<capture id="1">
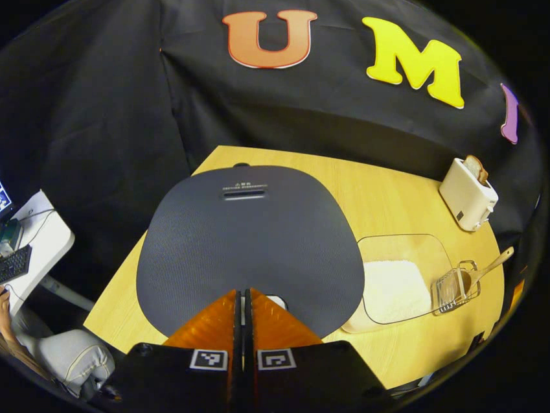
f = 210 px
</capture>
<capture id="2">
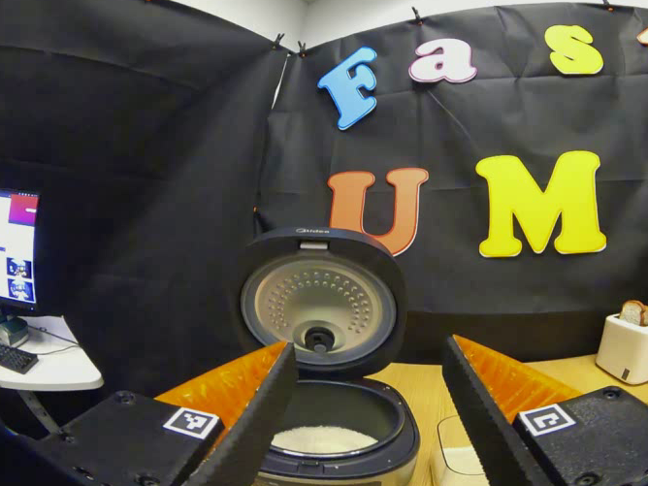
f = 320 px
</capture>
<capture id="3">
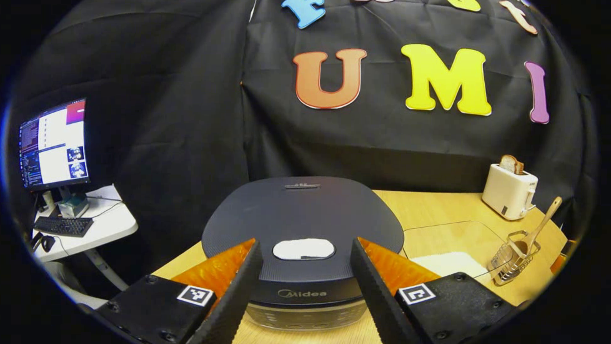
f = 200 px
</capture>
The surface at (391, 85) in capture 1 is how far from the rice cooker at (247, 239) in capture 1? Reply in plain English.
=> approx 62.6 cm
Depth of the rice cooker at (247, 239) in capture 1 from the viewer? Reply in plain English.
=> I'd say 18.3 cm.
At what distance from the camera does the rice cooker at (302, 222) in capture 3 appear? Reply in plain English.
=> About 19.2 cm from the camera.
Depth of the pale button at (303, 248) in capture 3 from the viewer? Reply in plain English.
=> Looks like 15.7 cm.
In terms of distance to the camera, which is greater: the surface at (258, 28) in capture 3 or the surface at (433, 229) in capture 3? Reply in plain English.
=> The surface at (258, 28) in capture 3 is the farther one.
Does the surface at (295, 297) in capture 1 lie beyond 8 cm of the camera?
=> Yes
